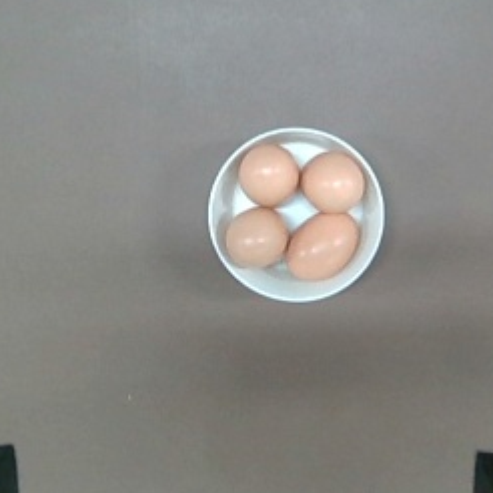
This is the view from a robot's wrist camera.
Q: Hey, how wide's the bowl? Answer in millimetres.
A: About 120 millimetres.
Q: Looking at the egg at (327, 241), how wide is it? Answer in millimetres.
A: That'd be about 54 millimetres.
